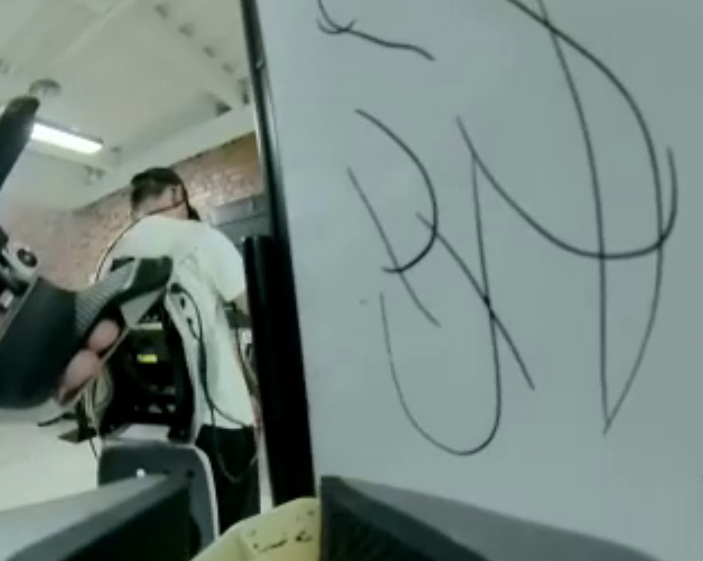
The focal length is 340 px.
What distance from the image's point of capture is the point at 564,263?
8.2 centimetres

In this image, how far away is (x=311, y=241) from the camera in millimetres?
160

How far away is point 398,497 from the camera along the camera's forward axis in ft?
0.284

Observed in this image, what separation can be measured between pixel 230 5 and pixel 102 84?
3.774 feet

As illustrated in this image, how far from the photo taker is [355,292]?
14.1cm

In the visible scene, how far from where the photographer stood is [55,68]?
1536 mm

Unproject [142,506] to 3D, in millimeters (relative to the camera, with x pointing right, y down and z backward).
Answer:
(-49, 58, -63)

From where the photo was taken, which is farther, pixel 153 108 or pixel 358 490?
pixel 153 108

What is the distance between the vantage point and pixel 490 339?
98 mm

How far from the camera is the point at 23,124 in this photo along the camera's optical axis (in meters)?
0.095

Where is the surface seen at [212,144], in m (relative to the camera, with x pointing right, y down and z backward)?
(-1.131, -1.189, -2.621)

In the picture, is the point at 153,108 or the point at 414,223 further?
the point at 153,108

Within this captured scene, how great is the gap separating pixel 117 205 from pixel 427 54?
3.680 m

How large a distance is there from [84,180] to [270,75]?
4.073 metres

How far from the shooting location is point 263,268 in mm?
195

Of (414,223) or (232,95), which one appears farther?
(232,95)

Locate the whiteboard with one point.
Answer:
[623,72]

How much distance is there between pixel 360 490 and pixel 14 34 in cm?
269.3
